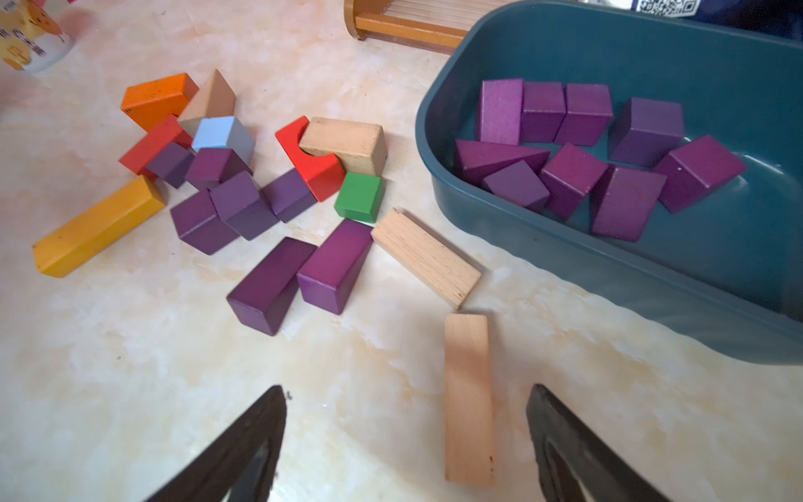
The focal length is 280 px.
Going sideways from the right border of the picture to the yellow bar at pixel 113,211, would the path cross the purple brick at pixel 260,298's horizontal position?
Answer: Yes
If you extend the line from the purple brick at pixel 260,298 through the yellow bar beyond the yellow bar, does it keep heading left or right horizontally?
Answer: Left
